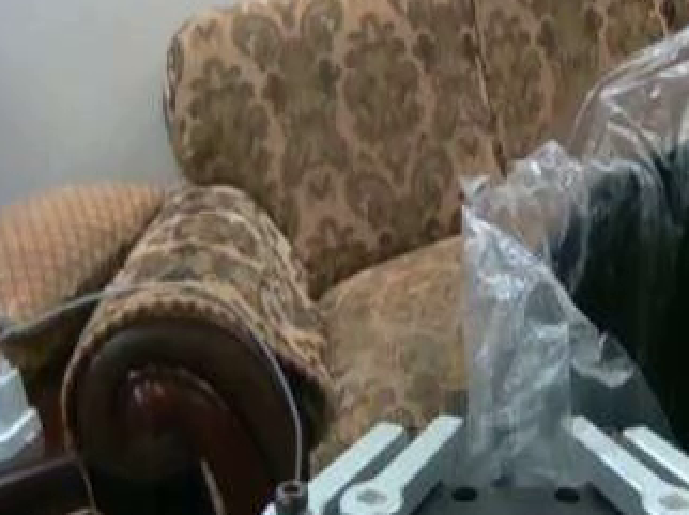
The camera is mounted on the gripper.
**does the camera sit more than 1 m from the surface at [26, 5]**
yes

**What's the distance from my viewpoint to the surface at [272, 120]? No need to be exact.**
roughly 1.7 m

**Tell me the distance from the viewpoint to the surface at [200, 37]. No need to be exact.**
roughly 1.6 m

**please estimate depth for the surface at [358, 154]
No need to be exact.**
roughly 1.7 m

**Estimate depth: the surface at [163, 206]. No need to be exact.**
roughly 1.7 m

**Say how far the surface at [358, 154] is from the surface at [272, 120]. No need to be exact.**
roughly 0.2 m

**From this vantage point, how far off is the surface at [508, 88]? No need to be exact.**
roughly 1.7 m

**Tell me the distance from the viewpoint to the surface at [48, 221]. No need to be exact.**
roughly 1.6 m

